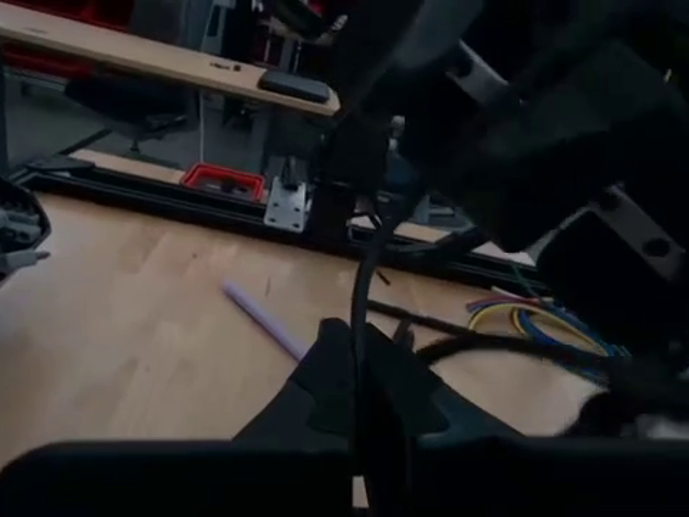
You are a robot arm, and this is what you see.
Seen from the camera, point (267, 240) lies at a depth of 57.9 centimeters.
Along the depth axis, point (299, 210) lies beyond point (17, 448) by 38.4 centimeters.
The camera's distance to point (111, 254) comes out to 45.8 centimeters.
In terms of distance to the camera, between point (211, 84) and point (371, 33) the larger belongs to point (211, 84).
The camera is separated from point (327, 270) by 55.3 centimeters.
The 3D distance between point (211, 84) and point (327, 270) comes to 134.7 centimeters.
